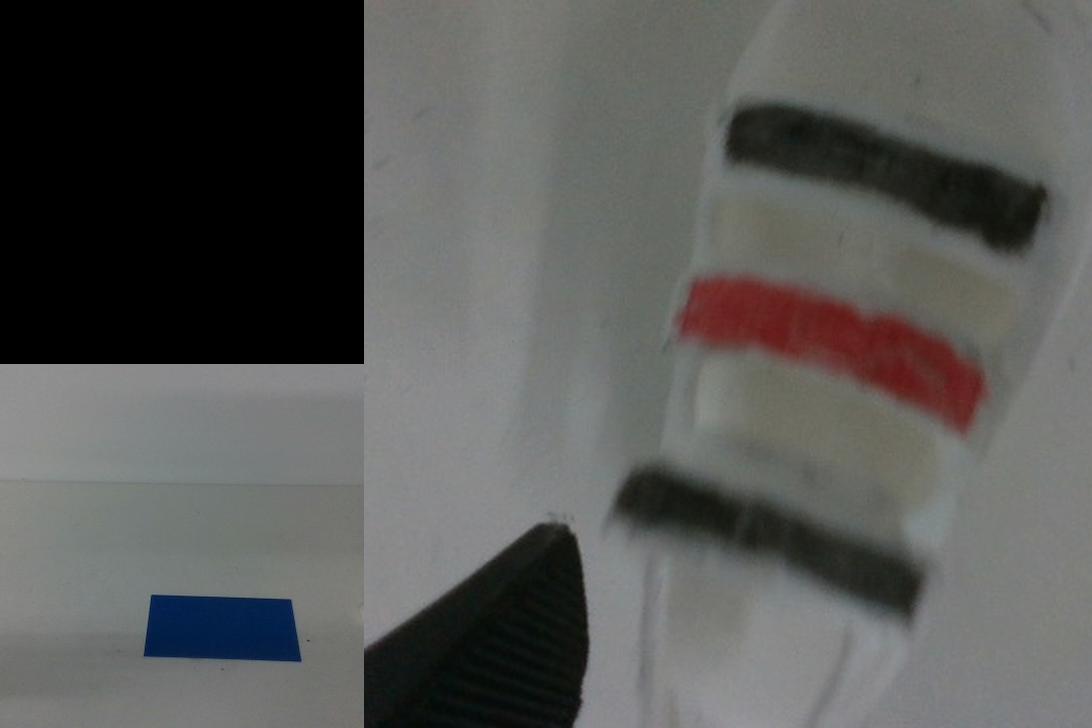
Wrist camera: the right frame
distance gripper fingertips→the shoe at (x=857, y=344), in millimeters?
Roughly 36 mm.

